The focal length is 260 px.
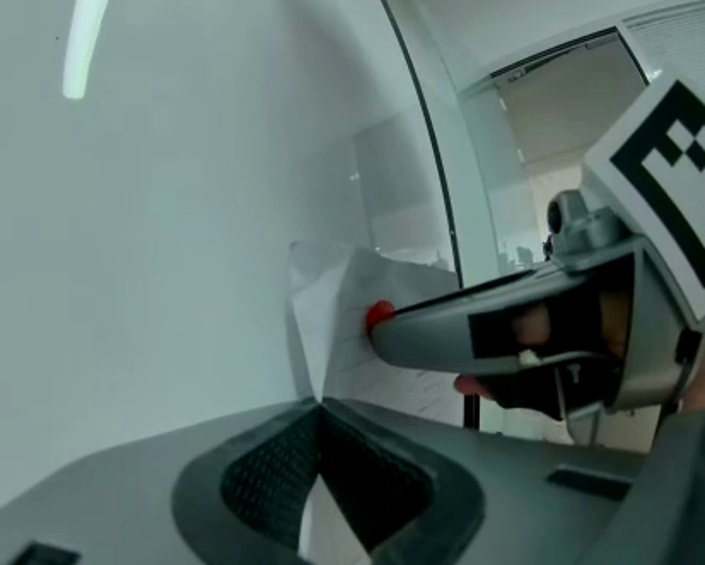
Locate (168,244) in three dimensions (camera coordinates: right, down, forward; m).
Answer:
(-0.064, -0.013, 0.075)

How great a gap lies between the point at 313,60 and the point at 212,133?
0.116 m

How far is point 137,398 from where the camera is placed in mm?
63

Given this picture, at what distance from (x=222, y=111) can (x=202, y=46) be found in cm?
4.0

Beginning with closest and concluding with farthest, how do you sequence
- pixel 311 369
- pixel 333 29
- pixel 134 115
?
pixel 134 115
pixel 311 369
pixel 333 29

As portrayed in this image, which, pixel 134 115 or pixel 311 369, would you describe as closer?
pixel 134 115

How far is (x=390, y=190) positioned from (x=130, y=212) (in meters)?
0.181

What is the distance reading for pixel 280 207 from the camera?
11.6cm

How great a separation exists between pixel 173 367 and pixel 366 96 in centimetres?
24.0

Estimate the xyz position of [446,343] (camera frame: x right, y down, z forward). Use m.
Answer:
(0.040, 0.026, 0.109)

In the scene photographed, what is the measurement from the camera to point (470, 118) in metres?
0.706

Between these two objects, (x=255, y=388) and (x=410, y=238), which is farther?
(x=410, y=238)

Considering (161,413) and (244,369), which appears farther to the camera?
(244,369)

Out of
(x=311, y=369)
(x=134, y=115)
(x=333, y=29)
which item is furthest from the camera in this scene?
(x=333, y=29)

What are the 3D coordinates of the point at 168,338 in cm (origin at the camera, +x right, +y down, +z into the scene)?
(-6.2, 2.0, 7.4)

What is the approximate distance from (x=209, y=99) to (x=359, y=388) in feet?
0.558

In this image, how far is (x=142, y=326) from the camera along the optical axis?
0.067 meters

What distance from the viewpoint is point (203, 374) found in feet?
0.271

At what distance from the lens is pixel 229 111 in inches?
3.74

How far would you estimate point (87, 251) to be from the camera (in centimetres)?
5.4

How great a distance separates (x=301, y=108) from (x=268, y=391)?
0.507 feet

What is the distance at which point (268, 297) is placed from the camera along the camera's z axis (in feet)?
0.353

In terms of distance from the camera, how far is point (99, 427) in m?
0.052
